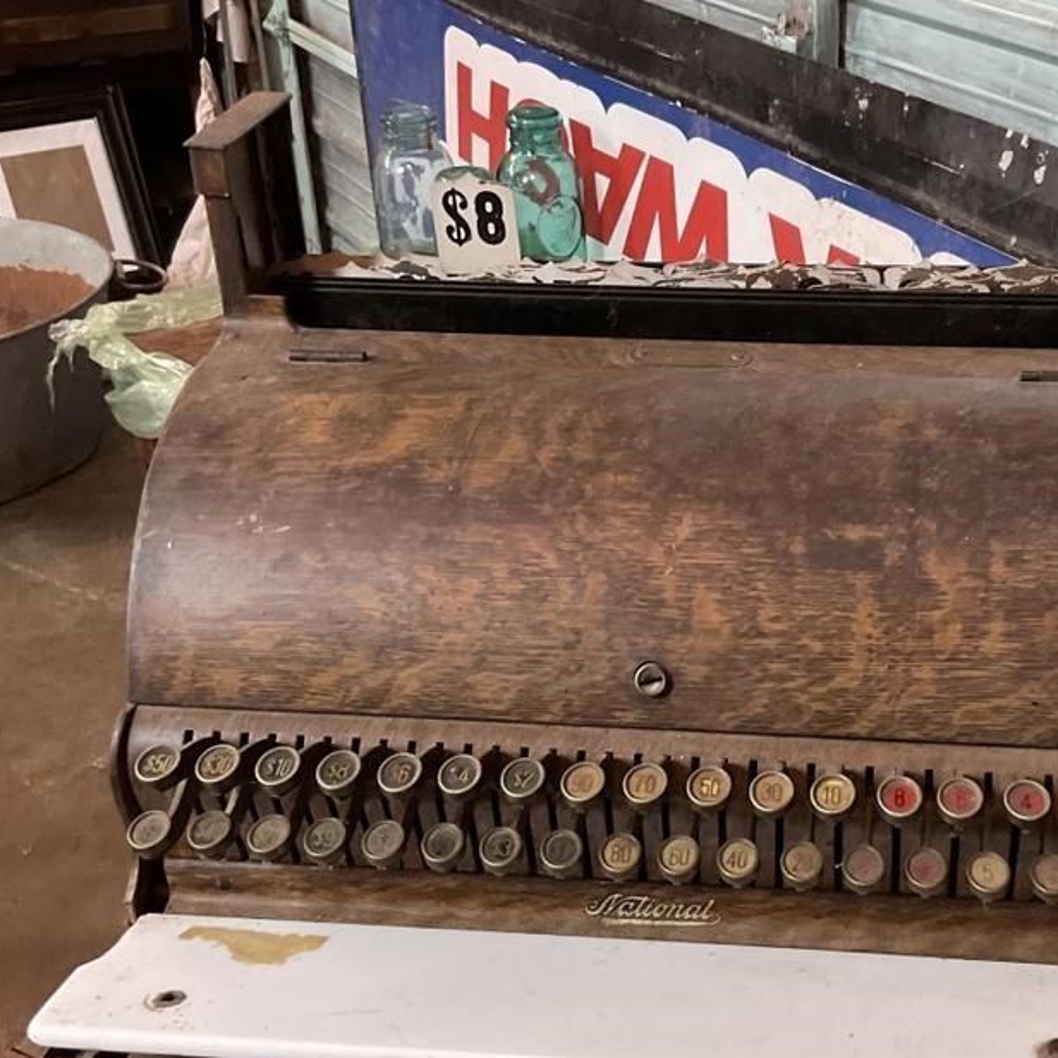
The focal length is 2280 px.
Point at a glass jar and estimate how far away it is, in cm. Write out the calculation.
Pixel: (543, 186)
Endpoints: (526, 105), (559, 260)
Size in pixels = √((559 - 526)² + (260 - 105)²) = 158 px
True size ≈ 14.2 cm
Depth = focal length · true size / size in pixels = 2280 · 14.2 / 158 = 204.9 cm
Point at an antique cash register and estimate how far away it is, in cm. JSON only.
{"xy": [761, 730], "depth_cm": 122.1}
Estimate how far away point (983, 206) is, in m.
1.66
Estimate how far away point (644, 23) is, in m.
1.91
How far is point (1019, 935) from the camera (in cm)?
121.5
